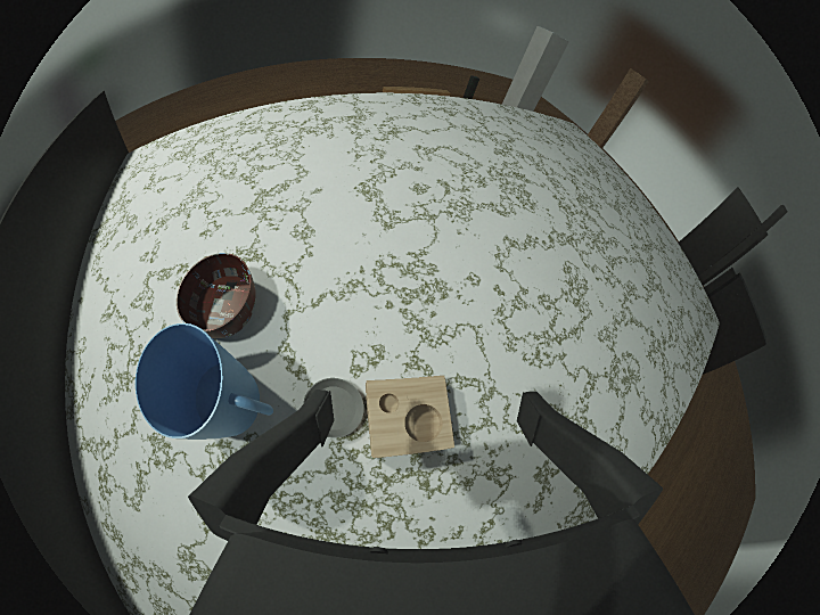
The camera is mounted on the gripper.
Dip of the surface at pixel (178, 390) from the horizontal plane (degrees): 87
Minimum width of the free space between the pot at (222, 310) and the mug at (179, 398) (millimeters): 20
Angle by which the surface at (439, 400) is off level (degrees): 1
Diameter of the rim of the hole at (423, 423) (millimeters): 41
